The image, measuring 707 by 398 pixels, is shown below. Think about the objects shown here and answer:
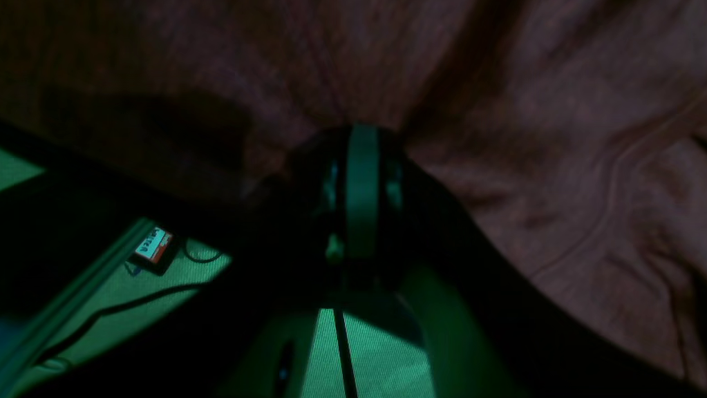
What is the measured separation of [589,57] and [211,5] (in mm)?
101

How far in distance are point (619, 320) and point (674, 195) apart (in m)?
0.054

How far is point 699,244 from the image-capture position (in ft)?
0.451

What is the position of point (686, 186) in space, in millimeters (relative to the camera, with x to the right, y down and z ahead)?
(118, -4, 128)

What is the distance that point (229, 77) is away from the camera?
3.70 inches

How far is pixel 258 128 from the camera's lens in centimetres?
10.0

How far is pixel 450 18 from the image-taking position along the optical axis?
0.314 feet

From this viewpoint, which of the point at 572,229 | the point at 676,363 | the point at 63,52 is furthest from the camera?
the point at 676,363

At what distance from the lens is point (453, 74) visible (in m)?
0.101

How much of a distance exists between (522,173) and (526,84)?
26mm

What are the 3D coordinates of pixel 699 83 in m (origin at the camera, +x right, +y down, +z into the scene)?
(0.105, -0.035, 0.109)

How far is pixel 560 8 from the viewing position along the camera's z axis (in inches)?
3.82

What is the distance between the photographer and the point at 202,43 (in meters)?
0.091

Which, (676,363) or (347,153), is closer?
(347,153)

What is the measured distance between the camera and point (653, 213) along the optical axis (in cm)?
12.8

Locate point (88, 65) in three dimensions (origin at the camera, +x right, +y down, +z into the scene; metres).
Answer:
(-0.062, -0.031, 0.090)

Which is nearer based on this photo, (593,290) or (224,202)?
(224,202)

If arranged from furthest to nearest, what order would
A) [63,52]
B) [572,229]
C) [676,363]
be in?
[676,363] > [572,229] > [63,52]

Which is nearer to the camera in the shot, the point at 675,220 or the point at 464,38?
the point at 464,38

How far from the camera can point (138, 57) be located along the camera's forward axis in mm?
91

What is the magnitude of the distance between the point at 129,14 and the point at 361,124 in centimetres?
6.0

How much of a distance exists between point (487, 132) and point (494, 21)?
0.029 meters

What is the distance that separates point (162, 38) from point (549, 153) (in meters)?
0.107
